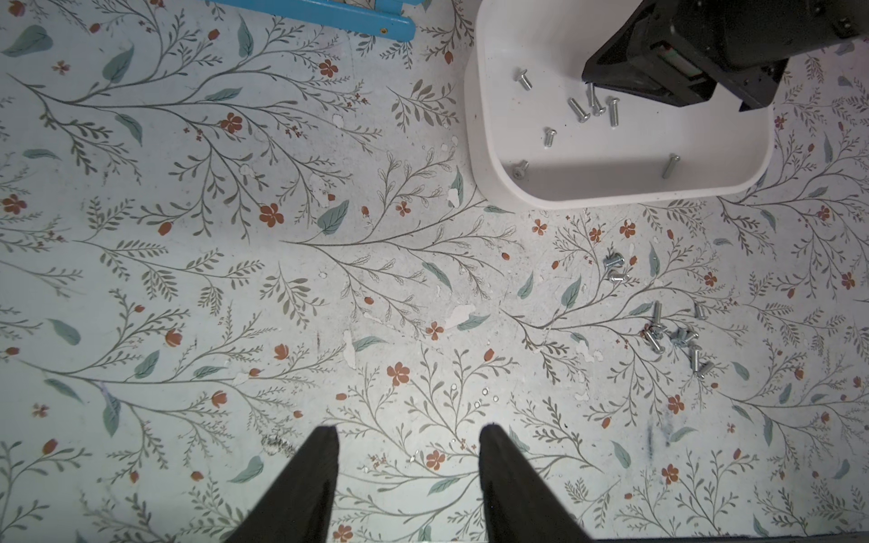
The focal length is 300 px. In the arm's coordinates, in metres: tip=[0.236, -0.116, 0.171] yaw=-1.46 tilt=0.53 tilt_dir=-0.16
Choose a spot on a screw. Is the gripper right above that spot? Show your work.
Screw: at (584, 116)
Going straight down, the gripper lands at: (386, 340)
Error right in the image ≈ 0.183 m
Error up in the image ≈ 0.191 m
Image right, in the arm's axes = (cos(yaw), sin(yaw)) = (cos(-1.46), sin(-1.46)) = (0.111, -0.994)
Image up, in the arm's axes = (-sin(yaw), cos(yaw)) = (0.994, 0.111)
Move = error right · image right + error up · image up = 0.183 · (0.111, -0.994) + 0.191 · (0.994, 0.111) = (0.210, -0.161) m
Target = tip + move = (0.236, -0.116) + (0.210, -0.161) = (0.446, -0.277) m
Distance to move = √(0.210² + (-0.161)²) = 0.265 m
Lined up (within 0.02 m)? 0.265 ≥ 0.02, so no
